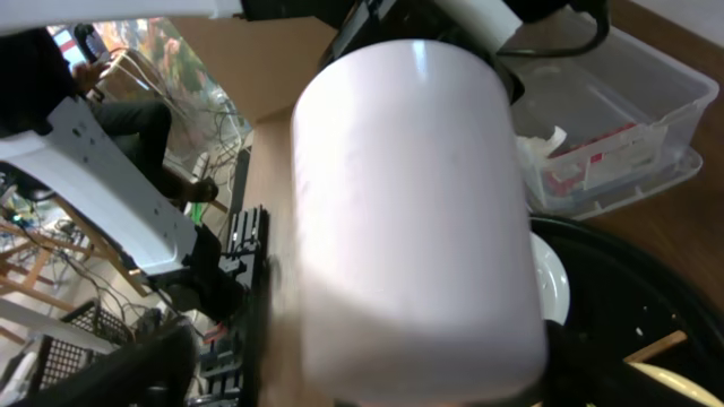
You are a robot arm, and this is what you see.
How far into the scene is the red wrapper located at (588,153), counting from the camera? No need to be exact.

38 centimeters

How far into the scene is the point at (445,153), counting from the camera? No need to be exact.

9 centimeters

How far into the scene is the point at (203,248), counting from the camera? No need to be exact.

46 centimeters

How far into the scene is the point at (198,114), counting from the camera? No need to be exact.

254 centimeters

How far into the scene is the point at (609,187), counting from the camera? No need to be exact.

43 centimeters

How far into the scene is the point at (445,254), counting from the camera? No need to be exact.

8 centimeters

